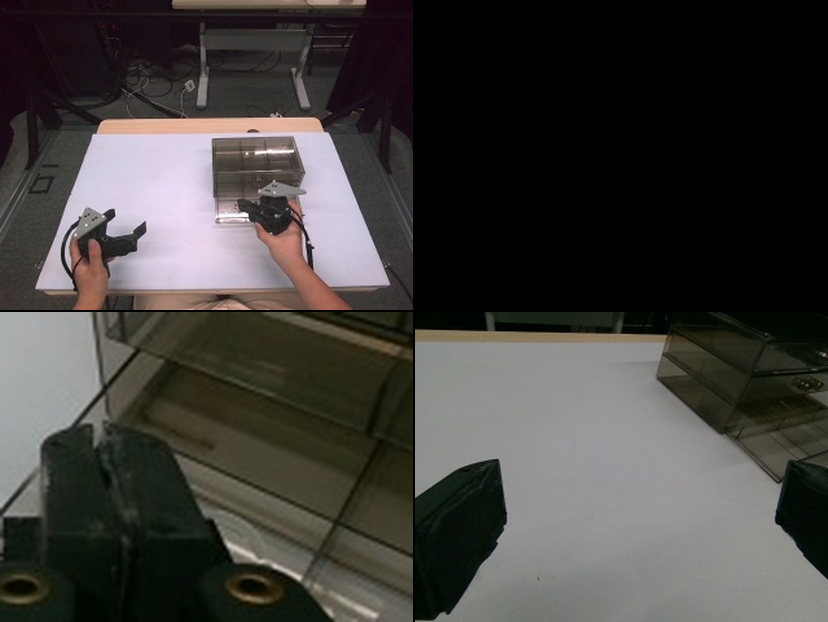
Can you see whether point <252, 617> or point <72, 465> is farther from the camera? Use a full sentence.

Depth comparison of point <252, 617> and point <72, 465>: the farther is point <72, 465>.

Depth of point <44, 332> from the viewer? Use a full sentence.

The camera sees point <44, 332> at a depth of 262 millimetres.

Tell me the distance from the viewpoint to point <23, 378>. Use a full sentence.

Point <23, 378> sits 246 millimetres from the camera.

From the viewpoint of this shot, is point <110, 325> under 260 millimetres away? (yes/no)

Yes.

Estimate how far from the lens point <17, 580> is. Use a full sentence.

The distance from the camera to point <17, 580> comes out to 70 millimetres.

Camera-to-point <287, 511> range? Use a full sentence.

From the viewpoint of this photo, point <287, 511> is 210 millimetres away.

